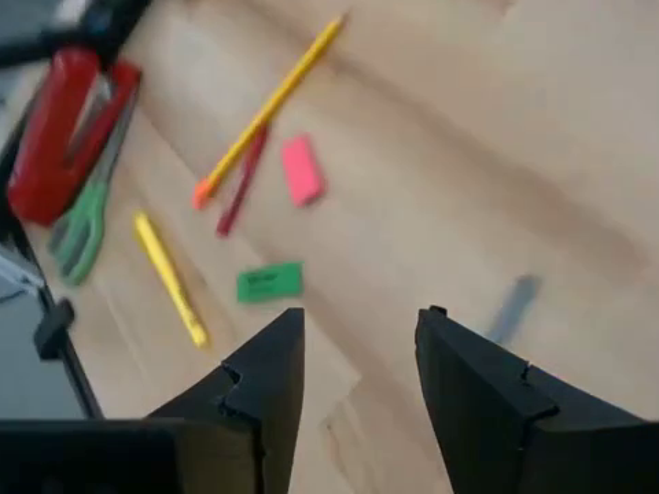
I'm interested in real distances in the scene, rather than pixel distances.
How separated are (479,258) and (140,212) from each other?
28.8 cm

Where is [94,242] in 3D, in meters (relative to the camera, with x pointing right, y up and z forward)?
(-0.215, 0.004, 0.401)

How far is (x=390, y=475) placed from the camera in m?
0.231

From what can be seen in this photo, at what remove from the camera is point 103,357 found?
37.0 centimetres

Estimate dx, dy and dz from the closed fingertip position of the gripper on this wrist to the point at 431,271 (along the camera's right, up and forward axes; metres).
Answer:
(0.047, 0.006, 0.133)

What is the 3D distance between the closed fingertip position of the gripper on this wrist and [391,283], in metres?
0.146

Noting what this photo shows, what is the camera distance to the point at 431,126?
10.22 inches

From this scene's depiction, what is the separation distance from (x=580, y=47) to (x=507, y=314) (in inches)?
5.55

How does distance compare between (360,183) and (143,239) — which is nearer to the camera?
(360,183)

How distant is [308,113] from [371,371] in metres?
0.178

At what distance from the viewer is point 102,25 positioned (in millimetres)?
432

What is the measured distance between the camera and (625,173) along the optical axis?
0.205 meters

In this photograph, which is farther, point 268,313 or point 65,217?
point 65,217

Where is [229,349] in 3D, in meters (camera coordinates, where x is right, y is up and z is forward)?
(-0.068, -0.070, 0.302)

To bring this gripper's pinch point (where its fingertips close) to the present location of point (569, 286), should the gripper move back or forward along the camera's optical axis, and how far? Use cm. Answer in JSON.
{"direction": "forward", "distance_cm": 9.8}

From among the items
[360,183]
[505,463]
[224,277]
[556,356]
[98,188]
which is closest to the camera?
[505,463]

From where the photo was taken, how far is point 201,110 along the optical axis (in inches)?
14.49

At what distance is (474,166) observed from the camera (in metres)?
0.242

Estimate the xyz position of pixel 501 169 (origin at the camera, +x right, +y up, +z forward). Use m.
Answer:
(0.090, 0.041, 0.234)

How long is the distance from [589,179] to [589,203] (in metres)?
0.012

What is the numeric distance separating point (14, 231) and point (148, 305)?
0.811ft

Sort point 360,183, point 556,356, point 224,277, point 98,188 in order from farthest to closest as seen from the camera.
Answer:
point 98,188, point 224,277, point 360,183, point 556,356

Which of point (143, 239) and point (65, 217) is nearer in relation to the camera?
point (143, 239)

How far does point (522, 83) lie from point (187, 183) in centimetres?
25.2

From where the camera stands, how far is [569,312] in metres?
0.205

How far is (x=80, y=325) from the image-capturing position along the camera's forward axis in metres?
0.395

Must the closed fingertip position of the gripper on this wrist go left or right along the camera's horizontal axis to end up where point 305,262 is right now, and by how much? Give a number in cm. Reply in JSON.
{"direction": "left", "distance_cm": 2.4}
